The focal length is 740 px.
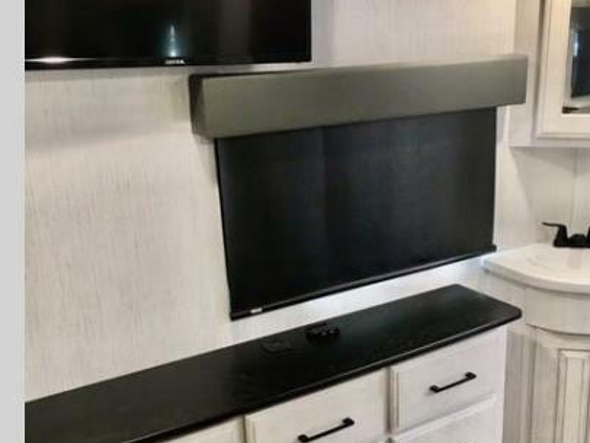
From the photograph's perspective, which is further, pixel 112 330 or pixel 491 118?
pixel 491 118

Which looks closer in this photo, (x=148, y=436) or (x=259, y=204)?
(x=148, y=436)

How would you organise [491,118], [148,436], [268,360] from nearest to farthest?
[148,436], [268,360], [491,118]

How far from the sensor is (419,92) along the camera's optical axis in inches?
89.6

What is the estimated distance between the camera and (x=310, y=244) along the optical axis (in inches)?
89.8

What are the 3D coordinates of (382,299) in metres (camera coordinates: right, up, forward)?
(0.30, -0.27, 2.54)

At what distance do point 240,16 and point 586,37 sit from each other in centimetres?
125

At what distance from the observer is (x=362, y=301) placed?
2.49 m

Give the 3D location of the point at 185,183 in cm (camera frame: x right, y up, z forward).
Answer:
(-30, 10, 208)

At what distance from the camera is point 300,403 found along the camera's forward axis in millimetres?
1992

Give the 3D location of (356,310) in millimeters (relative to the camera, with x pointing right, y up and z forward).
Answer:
(208, -299, 2485)

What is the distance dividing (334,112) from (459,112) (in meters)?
0.57

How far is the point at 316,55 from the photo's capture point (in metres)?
2.22

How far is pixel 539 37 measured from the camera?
253cm

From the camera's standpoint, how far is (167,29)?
73.6 inches

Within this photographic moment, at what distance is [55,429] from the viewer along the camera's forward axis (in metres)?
1.84

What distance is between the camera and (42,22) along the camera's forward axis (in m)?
1.73

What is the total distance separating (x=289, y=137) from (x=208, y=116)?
300 mm

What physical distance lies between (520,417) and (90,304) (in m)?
1.60

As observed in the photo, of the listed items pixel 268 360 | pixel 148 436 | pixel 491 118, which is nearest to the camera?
pixel 148 436

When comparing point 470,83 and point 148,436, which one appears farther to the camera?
point 470,83

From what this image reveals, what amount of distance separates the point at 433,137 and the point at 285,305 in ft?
2.46

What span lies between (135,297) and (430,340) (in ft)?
2.86
